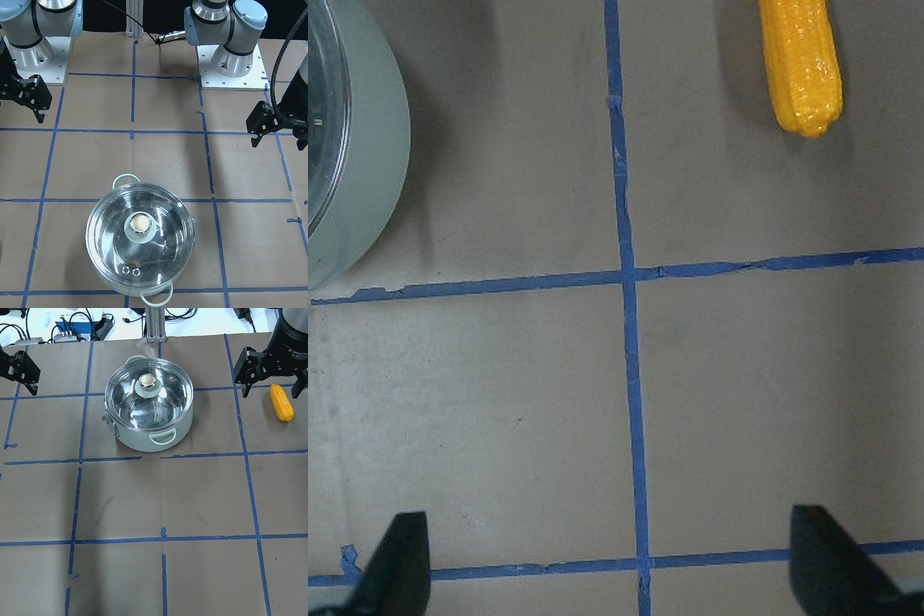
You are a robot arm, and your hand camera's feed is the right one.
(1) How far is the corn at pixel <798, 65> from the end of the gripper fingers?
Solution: 36 centimeters
